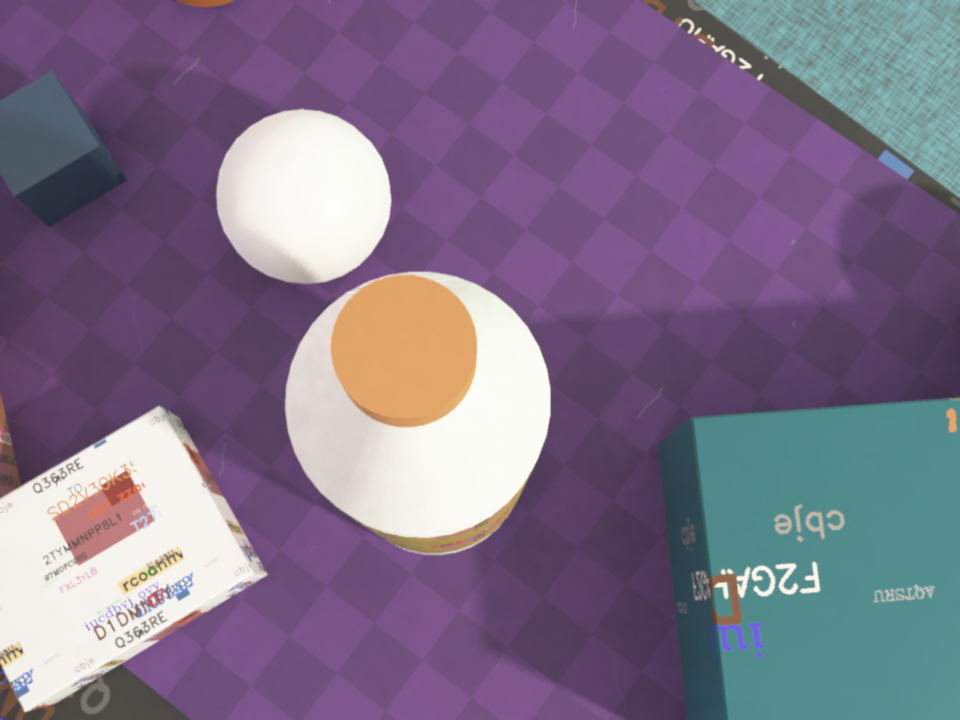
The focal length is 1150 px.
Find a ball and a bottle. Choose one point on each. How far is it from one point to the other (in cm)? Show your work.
Ball: pixel (303, 196), depth ≈ 40.0 cm
Bottle: pixel (417, 382), depth ≈ 23.3 cm
Gap across the image ≈ 7.8 cm
Depth gap = 40.0 - 23.3 = 16.7 cm
Distance = √(gap across the image² + depth gap²) = √(7.8² + 16.7²) = 18.4 cm
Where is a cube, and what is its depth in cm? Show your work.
Pixel: (52, 151)
Edge pixels: (11, 94), (82, 206)
Size in the image = √((82 - 11)² + (206 - 94)²) = 133 px
Physical size ≈ 5.0 cm
Distance = focal length × physical size / size in the image = 1150 × 5.0 / 133 = 43.2 cm
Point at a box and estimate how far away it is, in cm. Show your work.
Pixel: (112, 557)
Edge pixels: (47, 471), (148, 645)
Size in the image = √((148 - 47)² + (645 - 471)²) = 201 px
Physical size ≈ 7.2 cm
Distance = focal length × physical size / size in the image = 1150 × 7.2 / 201 = 41.2 cm
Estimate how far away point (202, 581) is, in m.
0.405
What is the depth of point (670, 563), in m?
0.437
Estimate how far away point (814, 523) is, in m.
0.372
